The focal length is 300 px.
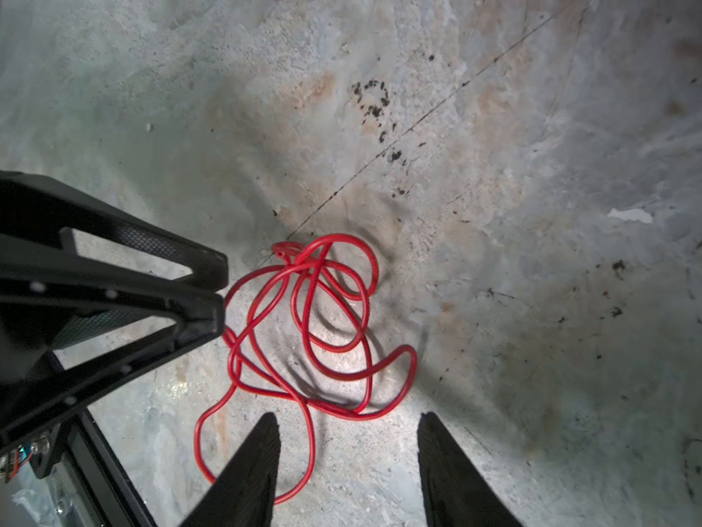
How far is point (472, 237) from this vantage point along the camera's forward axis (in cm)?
12.0

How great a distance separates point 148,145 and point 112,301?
167mm

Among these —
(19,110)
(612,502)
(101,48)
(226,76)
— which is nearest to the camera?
(612,502)

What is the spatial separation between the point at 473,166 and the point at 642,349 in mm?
81

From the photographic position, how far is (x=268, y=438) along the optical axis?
0.260 feet

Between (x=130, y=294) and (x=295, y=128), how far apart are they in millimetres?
107

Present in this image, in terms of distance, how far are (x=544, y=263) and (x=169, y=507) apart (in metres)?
0.259

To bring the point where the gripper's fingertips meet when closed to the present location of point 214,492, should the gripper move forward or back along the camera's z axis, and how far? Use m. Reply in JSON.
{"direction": "back", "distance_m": 0.033}

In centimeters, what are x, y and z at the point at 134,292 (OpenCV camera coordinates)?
(-6.5, 0.8, 8.8)

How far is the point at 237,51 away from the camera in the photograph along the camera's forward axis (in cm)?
17.2

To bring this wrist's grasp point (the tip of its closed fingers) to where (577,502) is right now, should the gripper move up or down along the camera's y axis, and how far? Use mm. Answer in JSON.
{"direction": "down", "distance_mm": 29}

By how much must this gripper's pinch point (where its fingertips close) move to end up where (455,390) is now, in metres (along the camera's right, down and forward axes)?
(0.045, -0.001, 0.027)

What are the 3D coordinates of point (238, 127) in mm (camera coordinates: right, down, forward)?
(-65, -75, 171)

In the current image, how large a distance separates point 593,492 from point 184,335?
150 millimetres

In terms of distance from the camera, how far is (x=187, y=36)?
190 millimetres

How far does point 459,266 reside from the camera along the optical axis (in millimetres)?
122

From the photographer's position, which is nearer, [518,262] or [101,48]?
[518,262]

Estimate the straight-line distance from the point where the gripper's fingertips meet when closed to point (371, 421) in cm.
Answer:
4.7

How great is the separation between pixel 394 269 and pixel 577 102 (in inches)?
3.42

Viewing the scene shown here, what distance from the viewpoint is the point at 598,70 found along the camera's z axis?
0.338 ft

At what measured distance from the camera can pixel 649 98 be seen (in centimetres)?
9.7

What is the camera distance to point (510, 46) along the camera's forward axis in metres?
0.114

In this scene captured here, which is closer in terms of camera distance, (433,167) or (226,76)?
(433,167)

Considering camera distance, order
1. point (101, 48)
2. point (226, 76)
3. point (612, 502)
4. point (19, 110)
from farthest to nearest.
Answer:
point (19, 110), point (101, 48), point (226, 76), point (612, 502)

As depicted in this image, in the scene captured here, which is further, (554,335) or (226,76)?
(226,76)

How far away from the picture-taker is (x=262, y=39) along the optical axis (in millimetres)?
164

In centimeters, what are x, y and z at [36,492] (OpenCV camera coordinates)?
(-27.1, 18.4, 25.3)
